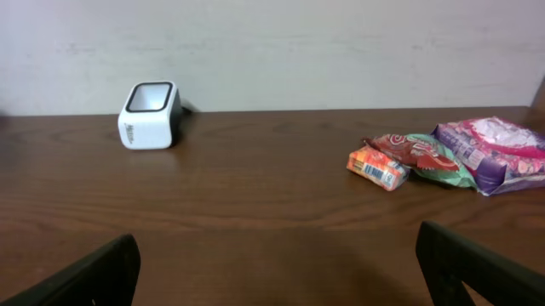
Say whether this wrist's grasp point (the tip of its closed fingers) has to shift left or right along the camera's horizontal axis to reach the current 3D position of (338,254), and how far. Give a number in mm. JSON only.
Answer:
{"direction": "right", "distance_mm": 73}

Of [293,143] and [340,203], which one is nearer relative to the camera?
[340,203]

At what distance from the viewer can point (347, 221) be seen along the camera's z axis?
1.086 ft

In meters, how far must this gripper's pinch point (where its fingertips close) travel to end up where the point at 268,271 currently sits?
0.201

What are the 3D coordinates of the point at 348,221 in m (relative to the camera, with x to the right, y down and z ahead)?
(0.095, 0.084, 0.331)

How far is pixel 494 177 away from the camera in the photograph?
13.41 inches

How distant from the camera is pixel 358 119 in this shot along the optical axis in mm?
573

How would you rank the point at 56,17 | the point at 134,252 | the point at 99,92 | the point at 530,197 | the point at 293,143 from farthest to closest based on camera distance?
the point at 99,92
the point at 56,17
the point at 293,143
the point at 530,197
the point at 134,252

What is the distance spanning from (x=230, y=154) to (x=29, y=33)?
1.609 ft

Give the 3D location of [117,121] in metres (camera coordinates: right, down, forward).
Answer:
(-0.335, -0.067, 0.602)

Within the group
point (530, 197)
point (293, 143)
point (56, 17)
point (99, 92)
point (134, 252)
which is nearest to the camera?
point (134, 252)

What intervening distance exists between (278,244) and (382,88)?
17.49 inches

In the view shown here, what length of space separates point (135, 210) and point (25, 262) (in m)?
0.117

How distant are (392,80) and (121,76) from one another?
1.909 feet

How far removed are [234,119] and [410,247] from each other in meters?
0.409

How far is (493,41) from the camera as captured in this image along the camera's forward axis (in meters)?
0.545

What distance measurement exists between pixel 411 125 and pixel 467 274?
53.1cm

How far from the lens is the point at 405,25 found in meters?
0.533

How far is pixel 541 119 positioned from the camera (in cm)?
55.4

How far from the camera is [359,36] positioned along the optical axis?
0.545 m

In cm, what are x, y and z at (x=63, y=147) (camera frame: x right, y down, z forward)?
(-38.2, -0.8, 50.7)

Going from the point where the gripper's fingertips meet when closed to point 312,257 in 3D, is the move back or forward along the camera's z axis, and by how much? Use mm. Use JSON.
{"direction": "forward", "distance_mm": 194}

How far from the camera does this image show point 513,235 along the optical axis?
0.998ft

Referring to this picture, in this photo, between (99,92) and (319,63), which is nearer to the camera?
(319,63)

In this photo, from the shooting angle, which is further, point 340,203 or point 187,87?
point 187,87

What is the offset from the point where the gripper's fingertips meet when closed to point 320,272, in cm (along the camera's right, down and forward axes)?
(5.1, 8.5, 17.9)

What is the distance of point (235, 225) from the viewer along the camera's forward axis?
331 millimetres
